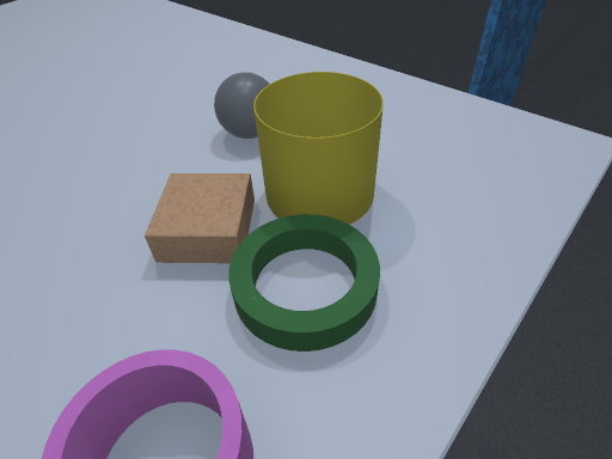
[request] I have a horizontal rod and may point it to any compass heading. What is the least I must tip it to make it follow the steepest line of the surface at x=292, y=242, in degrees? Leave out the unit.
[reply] 90
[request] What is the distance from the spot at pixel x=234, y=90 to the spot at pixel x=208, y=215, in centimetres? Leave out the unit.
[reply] 14.9
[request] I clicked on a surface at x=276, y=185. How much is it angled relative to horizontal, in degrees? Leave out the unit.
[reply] 89
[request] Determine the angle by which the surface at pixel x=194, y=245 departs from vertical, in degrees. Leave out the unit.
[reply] 0
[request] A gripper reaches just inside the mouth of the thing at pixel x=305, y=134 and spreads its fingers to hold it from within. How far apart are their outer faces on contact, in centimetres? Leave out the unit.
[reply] 9.9
